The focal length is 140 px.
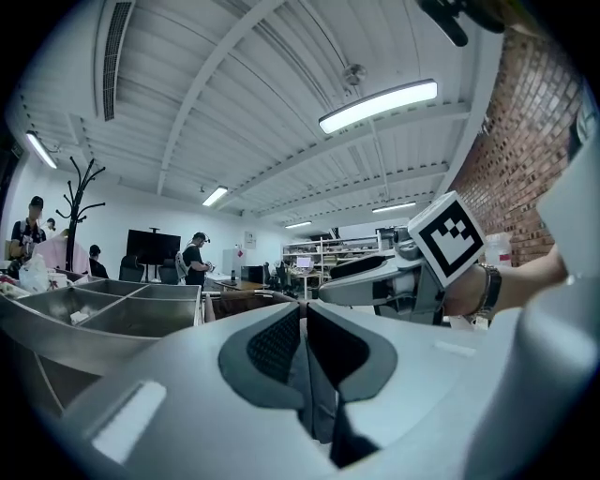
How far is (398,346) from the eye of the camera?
0.044m

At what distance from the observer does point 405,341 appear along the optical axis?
0.045 meters

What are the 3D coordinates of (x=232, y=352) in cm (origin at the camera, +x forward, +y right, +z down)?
(4.5, -2.8, 4.7)

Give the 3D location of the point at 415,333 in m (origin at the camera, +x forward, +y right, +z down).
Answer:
(0.047, 0.052, 0.044)

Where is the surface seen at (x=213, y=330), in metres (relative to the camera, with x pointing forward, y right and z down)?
(0.055, -0.043, 0.045)

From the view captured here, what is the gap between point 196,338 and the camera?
4.7 cm

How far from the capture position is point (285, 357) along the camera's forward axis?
3.04 inches

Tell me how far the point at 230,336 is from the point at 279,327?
3.0cm

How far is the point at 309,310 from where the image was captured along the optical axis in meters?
0.093

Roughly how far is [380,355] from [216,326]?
0.250 ft

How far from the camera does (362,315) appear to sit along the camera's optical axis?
0.244 feet

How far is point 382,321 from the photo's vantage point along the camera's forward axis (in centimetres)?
6.4

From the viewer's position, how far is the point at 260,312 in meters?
0.080

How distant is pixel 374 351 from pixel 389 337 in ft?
0.036

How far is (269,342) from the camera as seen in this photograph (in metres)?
0.065
